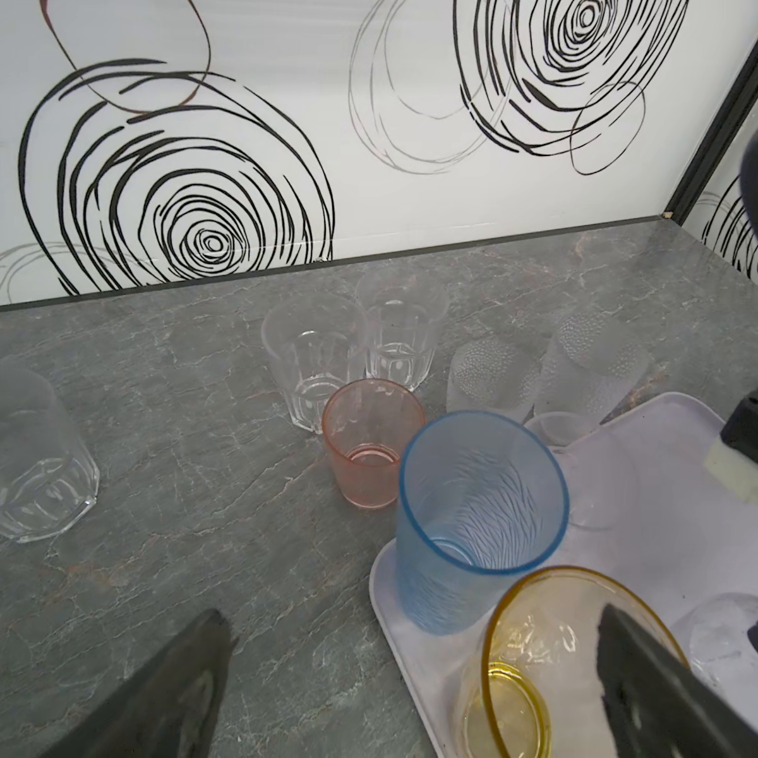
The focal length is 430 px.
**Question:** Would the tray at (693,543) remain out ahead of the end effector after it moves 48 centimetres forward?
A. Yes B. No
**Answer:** B.

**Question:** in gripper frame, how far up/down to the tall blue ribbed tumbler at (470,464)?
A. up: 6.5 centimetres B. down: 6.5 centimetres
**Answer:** B.

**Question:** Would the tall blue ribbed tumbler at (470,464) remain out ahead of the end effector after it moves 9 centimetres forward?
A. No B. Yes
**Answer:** B.

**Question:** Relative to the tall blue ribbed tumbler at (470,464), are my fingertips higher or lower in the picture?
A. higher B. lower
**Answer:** B.

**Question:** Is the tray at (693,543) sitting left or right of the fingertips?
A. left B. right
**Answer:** B.

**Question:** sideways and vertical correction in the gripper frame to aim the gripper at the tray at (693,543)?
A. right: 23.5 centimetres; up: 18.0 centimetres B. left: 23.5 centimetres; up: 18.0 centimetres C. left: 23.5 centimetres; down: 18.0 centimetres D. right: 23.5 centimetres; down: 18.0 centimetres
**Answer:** D.

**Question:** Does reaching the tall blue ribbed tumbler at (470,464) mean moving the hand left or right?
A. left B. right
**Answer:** B.

